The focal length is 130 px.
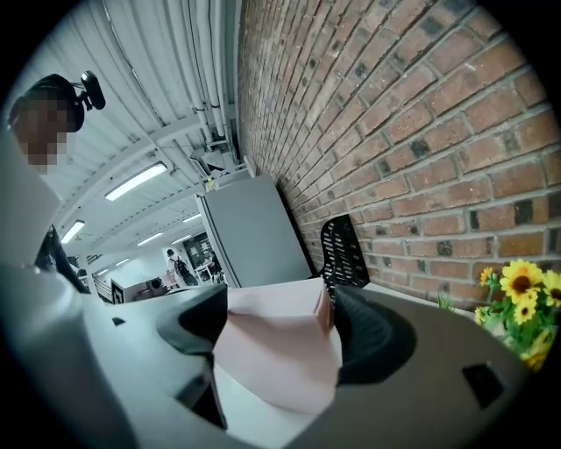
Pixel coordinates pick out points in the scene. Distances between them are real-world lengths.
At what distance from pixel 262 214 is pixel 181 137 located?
1.920 m

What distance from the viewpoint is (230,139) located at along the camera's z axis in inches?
64.75

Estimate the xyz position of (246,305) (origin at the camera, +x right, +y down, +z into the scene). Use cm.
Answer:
(-2.9, 7.3, 10.3)

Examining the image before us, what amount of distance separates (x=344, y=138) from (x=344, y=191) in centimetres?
18.5

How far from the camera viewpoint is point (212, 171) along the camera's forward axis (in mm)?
1923

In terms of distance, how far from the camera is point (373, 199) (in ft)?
1.138

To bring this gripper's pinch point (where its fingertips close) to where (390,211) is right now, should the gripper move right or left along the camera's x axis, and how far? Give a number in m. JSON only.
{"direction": "right", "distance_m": 0.318}

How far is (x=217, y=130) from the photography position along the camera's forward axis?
1360mm

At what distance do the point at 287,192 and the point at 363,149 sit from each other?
0.670 meters

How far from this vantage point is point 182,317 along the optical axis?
56 mm

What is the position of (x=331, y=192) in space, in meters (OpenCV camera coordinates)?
(0.214, -0.123, 0.517)

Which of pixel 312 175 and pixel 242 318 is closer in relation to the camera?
pixel 242 318

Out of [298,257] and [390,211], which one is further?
[298,257]

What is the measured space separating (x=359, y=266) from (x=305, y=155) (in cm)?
53.4

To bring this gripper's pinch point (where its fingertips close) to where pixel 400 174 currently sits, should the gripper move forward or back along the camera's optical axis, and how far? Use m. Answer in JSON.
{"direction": "forward", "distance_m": 0.138}

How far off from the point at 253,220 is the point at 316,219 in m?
0.406

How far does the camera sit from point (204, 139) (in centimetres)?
179.7

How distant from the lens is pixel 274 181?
1.106 metres

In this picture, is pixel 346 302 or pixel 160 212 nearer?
pixel 346 302

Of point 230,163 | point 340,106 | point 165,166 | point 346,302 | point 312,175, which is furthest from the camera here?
point 230,163

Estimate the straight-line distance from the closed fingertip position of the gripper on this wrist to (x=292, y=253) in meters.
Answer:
0.818

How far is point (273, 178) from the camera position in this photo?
108.2cm

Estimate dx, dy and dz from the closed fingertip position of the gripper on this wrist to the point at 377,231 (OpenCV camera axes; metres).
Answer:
(0.323, -0.025, 0.267)

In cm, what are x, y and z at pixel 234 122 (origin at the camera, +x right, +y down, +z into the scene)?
(-64.7, -142.9, 157.1)

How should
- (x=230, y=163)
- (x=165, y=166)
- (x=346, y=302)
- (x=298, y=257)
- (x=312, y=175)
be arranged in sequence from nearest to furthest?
(x=346, y=302) < (x=312, y=175) < (x=298, y=257) < (x=165, y=166) < (x=230, y=163)

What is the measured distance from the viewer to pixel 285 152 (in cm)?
72.3

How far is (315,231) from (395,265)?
491 mm
